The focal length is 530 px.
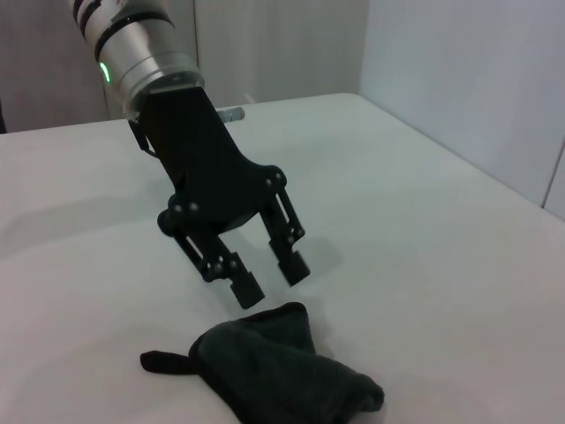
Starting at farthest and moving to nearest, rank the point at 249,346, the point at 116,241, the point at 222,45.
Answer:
the point at 222,45 → the point at 116,241 → the point at 249,346

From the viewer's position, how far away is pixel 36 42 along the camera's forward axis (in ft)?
4.644

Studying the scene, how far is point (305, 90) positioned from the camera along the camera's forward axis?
124.8 cm

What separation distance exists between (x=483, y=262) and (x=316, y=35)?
0.810 metres

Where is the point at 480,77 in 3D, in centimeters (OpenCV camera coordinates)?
(22.2, -15.7, 62.2)

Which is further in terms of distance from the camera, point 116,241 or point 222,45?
point 222,45

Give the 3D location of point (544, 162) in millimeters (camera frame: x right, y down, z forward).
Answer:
(268, -54, 565)

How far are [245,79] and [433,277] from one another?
121.2 cm

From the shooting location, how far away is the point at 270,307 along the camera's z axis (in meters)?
0.428

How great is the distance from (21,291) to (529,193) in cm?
51.0

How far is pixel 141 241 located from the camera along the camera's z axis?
49.3cm

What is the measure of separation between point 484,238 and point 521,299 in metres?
0.088

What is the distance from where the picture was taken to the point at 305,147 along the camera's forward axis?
680 millimetres

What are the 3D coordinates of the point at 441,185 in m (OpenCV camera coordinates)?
(0.176, -0.033, 0.615)

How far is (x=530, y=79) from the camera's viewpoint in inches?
22.10

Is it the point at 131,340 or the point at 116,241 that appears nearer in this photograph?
the point at 131,340

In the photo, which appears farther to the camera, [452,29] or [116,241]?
[452,29]

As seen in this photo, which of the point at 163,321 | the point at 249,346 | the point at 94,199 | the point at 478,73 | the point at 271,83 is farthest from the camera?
the point at 271,83

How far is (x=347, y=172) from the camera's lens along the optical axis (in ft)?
2.063

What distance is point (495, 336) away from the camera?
0.414m

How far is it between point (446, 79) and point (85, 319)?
0.505 m

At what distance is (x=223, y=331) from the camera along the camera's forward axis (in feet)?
1.200

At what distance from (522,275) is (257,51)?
1.142 meters
